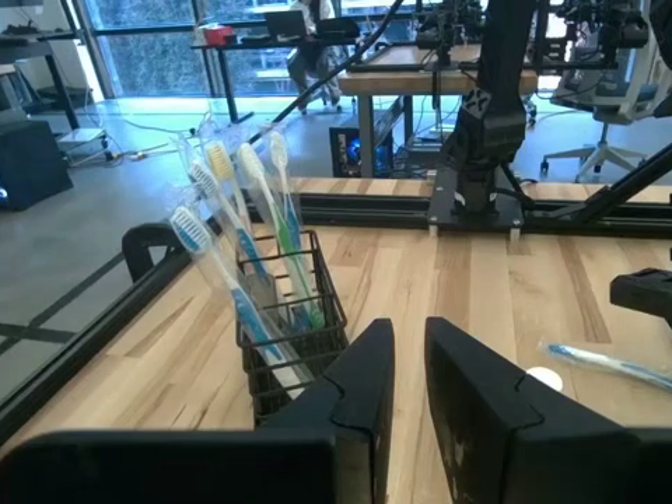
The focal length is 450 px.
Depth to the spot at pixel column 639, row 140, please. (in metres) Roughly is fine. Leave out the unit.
3.11
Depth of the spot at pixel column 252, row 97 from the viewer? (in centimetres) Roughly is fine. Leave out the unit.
473
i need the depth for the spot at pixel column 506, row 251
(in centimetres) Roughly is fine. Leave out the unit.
56
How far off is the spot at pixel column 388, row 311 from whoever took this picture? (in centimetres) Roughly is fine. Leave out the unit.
48
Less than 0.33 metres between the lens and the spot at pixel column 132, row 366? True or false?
False
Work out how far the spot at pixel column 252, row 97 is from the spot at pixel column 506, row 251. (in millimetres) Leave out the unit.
4590
